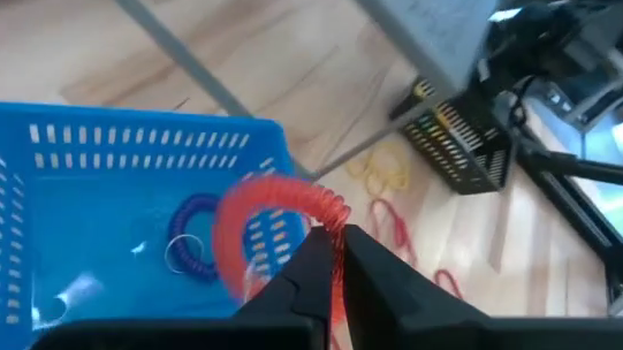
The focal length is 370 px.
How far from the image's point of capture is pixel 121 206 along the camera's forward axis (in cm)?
22.6

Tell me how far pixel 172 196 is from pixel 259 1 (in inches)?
9.34

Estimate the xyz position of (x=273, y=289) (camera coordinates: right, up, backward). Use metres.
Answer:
(-0.007, -0.021, -0.067)

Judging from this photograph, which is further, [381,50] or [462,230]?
[381,50]

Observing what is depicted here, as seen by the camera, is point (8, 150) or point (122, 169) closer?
point (8, 150)

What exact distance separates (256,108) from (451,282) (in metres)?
0.26

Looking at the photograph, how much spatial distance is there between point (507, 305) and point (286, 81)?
1.129ft

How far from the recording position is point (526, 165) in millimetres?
572

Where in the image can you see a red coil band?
[273,215]

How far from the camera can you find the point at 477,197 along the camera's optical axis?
469 mm

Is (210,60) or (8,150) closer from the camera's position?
(8,150)

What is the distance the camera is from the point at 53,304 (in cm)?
19.0

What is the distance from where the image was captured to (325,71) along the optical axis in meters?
0.40

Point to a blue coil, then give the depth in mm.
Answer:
(189,237), 240 mm

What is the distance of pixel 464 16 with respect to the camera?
257 millimetres

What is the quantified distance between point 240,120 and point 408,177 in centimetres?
23.4

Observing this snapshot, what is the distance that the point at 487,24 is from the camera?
0.28m

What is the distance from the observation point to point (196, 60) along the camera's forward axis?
0.30 metres

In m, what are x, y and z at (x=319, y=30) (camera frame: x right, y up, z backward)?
(0.009, 0.162, -0.420)

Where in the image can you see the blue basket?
(118, 231)
